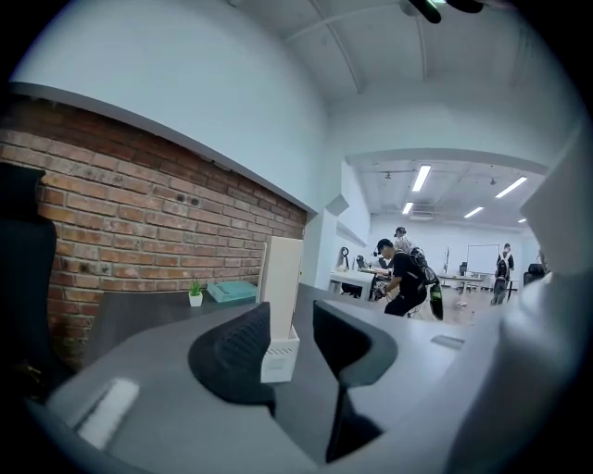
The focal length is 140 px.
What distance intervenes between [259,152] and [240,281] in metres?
0.78

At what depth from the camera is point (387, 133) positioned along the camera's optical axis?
3.780 feet

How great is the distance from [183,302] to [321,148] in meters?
1.73

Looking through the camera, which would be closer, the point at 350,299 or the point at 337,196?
the point at 350,299

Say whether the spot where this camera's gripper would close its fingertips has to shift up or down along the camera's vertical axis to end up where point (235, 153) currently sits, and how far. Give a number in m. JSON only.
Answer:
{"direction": "up", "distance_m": 0.460}

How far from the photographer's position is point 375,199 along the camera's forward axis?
484.8cm

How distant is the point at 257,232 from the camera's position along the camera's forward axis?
94.2 cm

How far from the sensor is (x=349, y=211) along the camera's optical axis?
259.7 centimetres

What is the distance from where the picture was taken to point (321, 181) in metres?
1.42

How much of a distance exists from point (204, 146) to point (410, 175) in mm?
4387

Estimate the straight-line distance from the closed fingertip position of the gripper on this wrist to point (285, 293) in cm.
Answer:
13.9

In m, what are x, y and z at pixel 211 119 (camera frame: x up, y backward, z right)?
(0.521, -0.464, -0.370)

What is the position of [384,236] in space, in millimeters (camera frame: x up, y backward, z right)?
(-46, -5384, 3847)

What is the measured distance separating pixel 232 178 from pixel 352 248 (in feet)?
12.39

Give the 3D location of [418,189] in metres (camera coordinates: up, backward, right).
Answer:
(1.263, -2.968, 3.384)

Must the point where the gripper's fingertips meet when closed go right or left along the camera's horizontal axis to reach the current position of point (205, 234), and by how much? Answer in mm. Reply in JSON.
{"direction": "left", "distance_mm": 465}

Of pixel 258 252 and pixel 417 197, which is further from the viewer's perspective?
pixel 417 197

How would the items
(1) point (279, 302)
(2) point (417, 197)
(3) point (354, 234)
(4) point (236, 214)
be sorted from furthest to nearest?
(2) point (417, 197) → (3) point (354, 234) → (4) point (236, 214) → (1) point (279, 302)

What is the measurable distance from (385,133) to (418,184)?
2.71 metres

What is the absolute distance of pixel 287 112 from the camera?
88.1 centimetres

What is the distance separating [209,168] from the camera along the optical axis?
0.62 metres

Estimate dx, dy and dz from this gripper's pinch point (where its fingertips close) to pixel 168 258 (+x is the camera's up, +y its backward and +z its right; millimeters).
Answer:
(-52, -389, -576)

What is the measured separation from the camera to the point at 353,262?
4.13 meters

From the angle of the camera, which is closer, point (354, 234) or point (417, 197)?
point (354, 234)

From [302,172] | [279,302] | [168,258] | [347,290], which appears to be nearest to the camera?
[279,302]

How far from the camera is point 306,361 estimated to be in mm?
296

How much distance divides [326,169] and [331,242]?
0.82 metres
